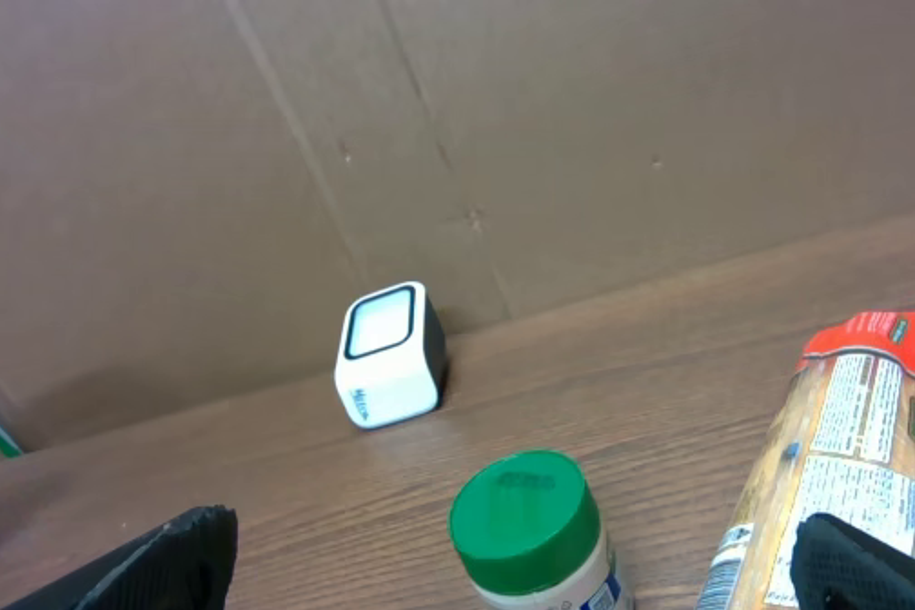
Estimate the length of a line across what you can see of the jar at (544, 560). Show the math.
True size ≈ 6.1 cm
Endpoints: (476, 589), (607, 534)
Size in pixels = √((607 − 476)² + (589 − 534)²) = 142 px
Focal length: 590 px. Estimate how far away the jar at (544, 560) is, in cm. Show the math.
Depth = focal length × true size ÷ size in pixels = 590 × 6.1 ÷ 142 = 25.3 cm
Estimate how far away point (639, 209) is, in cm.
58.4
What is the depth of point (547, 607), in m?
0.244
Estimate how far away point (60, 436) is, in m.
0.884
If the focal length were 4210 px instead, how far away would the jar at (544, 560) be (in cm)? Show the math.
Depth = focal length × true size ÷ size in pixels = 4210 × 6.1 ÷ 142 = 180.9 cm
